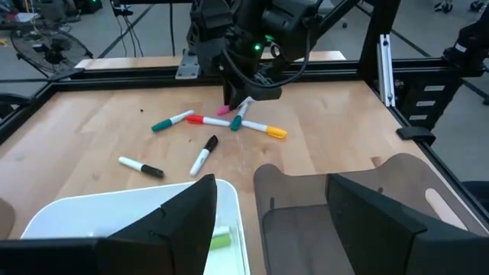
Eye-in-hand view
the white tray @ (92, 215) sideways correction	6.9 inches left.
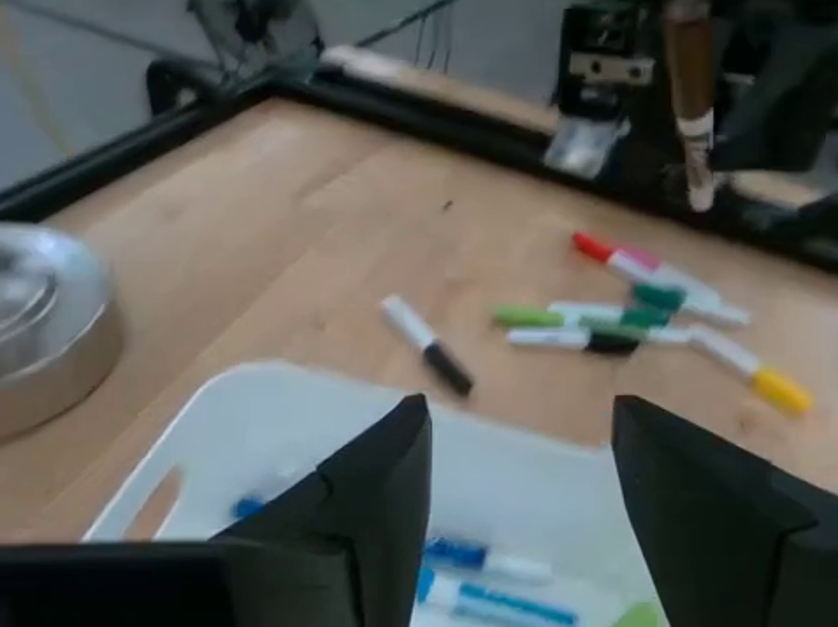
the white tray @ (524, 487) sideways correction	0.5 inches right.
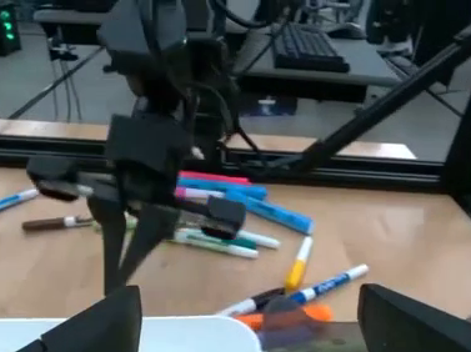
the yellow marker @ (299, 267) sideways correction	3.2 inches right.
